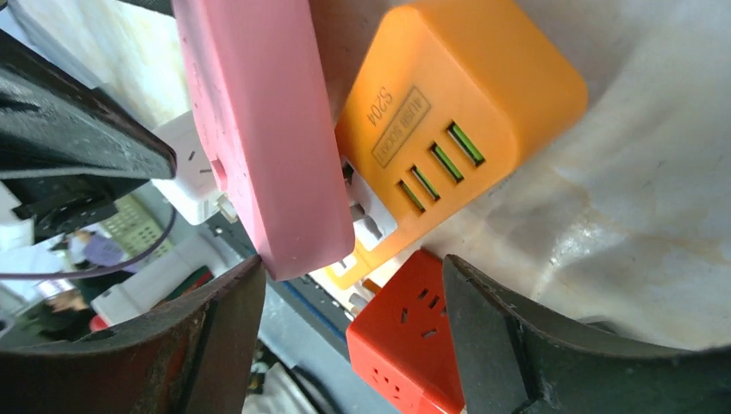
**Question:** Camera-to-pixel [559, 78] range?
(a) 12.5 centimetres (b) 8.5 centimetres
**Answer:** b

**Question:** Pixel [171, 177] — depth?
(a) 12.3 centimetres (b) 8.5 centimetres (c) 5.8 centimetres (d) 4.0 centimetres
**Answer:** a

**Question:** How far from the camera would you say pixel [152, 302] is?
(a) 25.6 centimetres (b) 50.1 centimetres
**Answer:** b

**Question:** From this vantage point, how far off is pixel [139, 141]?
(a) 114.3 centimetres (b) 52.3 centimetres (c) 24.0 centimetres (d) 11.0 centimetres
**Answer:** d

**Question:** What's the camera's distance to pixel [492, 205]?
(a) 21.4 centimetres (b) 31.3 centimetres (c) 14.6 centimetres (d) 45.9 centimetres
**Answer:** c

